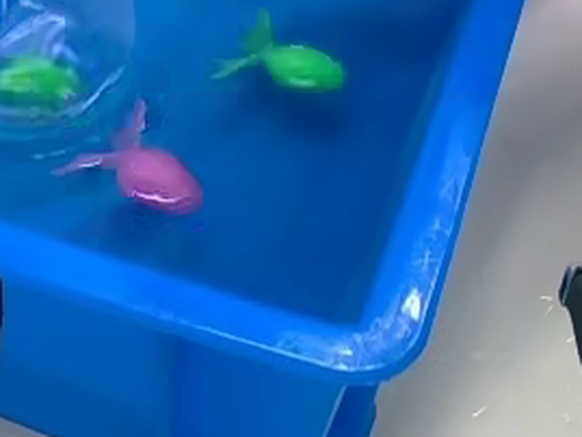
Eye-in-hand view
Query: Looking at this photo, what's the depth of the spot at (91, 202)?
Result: About 0.222 metres.
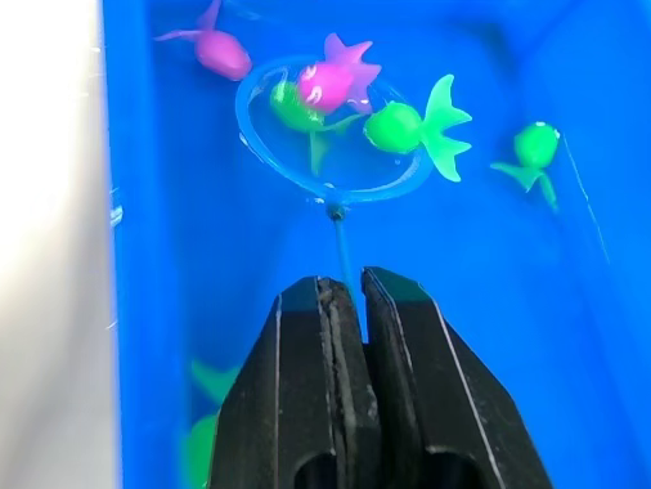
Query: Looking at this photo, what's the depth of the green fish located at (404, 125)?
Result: About 0.186 metres.
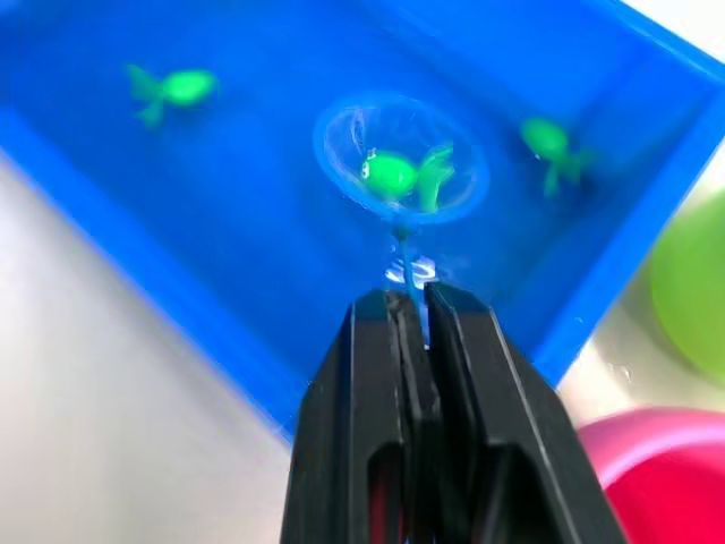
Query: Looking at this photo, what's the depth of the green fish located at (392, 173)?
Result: About 0.188 metres.
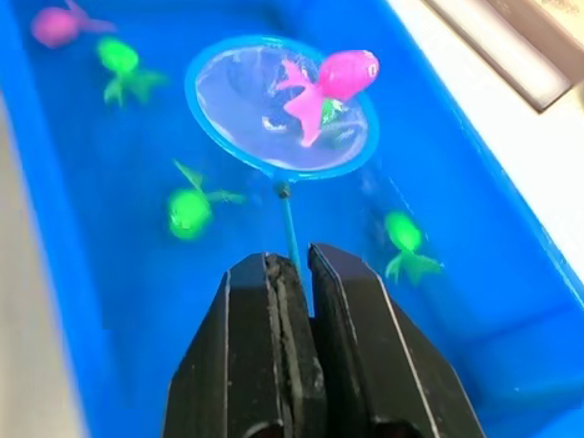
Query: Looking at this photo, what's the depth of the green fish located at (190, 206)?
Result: About 0.208 metres.
